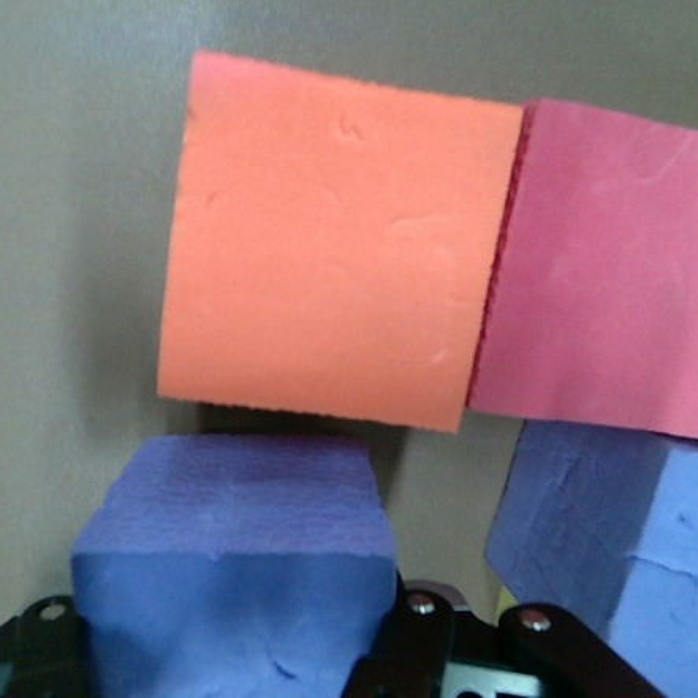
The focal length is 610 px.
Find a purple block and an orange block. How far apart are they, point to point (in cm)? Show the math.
Purple block: pixel (235, 559), depth ≈ 10.3 cm
Orange block: pixel (341, 206), depth ≈ 10.5 cm
Gap in the image plane ≈ 6.3 cm
Depth gap = 10.5 - 10.3 = 0.2 cm
Distance = √(gap in the image plane² + depth gap²) = √(6.3² + 0.2²) = 6.3 cm
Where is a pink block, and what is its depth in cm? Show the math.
Position in the image: (646, 263)
Edges: (616, 424), (671, 127)
Apparent size = √((671 - 616)² + (424 - 127)²) = 302 px
True size ≈ 5.5 cm
Depth = focal length · true size / apparent size = 610 · 5.5 / 302 = 11.1 cm
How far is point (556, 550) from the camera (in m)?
0.153
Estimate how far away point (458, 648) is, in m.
0.105
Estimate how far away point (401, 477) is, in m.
0.185
